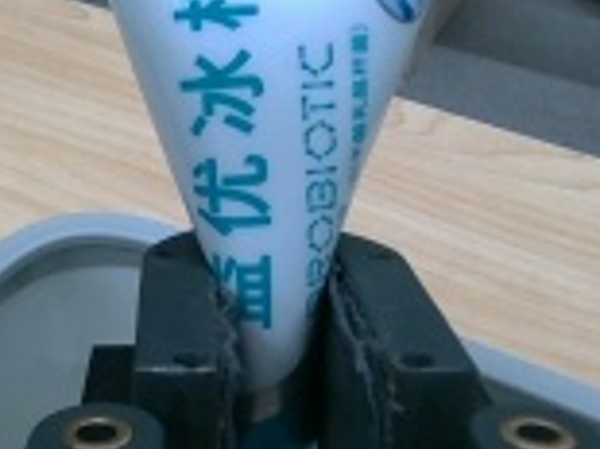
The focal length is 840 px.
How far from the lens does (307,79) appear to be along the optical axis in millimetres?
73

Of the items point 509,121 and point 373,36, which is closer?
point 373,36

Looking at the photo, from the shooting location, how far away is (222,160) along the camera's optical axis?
75 mm

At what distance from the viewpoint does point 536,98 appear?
1.477 metres

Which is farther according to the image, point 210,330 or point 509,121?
point 509,121

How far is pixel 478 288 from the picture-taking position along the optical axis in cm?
30.4

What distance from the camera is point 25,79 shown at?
0.377 m

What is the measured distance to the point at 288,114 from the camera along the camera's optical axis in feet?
0.241

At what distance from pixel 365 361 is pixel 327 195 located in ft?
0.053

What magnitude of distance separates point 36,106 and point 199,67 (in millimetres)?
312

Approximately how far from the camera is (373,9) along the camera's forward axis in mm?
73

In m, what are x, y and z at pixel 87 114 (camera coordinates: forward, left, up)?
(0.361, 0.093, 0.048)

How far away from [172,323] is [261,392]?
0.049ft

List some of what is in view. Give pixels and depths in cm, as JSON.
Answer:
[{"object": "white tube", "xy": [269, 75], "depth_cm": 7.2}]

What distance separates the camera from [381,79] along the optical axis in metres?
0.077

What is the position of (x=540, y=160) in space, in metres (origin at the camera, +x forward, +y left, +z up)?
(0.358, -0.096, 0.026)

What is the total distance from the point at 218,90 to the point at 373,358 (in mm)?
28
